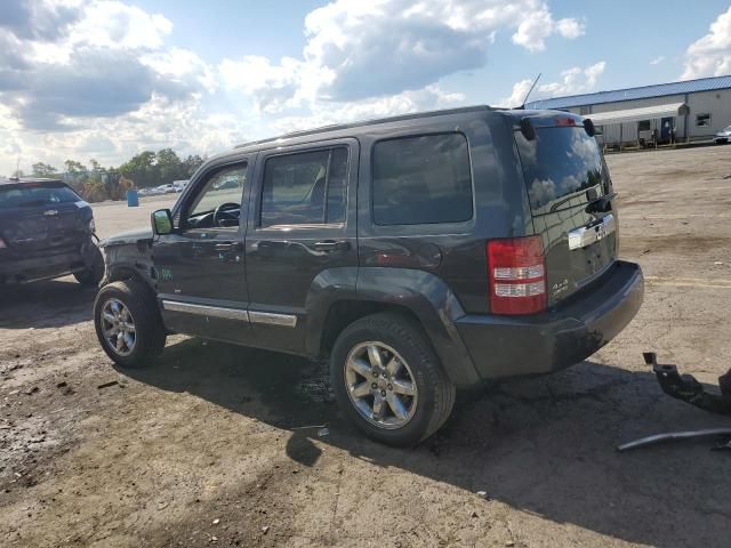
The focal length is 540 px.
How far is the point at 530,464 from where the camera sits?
10.1 ft

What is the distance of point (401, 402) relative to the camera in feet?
10.9

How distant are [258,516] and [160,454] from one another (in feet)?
3.46

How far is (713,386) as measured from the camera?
3.73 metres

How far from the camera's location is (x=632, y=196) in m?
14.7

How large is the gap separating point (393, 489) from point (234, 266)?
78.0 inches

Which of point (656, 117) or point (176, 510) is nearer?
point (176, 510)

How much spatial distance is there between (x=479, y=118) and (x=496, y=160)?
28 centimetres

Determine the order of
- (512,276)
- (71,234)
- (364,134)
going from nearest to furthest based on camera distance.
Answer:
(512,276), (364,134), (71,234)

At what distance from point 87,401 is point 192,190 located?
6.41 feet

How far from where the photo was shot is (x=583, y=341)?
2920 millimetres

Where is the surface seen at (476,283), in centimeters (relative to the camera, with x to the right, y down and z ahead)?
(59, 5, 289)

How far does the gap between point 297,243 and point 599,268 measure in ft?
6.42

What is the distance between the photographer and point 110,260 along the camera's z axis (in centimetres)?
515

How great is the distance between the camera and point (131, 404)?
4.35 m

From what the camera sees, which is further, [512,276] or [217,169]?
[217,169]

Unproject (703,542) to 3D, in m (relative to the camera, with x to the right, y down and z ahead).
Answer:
(1.47, 1.17, 2.37)

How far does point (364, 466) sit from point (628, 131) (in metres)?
49.2

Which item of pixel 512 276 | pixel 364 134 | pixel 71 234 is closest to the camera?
pixel 512 276

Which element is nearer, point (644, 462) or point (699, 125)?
point (644, 462)

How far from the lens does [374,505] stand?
2.85m

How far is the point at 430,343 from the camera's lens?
3133 mm

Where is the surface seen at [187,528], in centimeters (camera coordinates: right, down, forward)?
(-91, 131, 279)
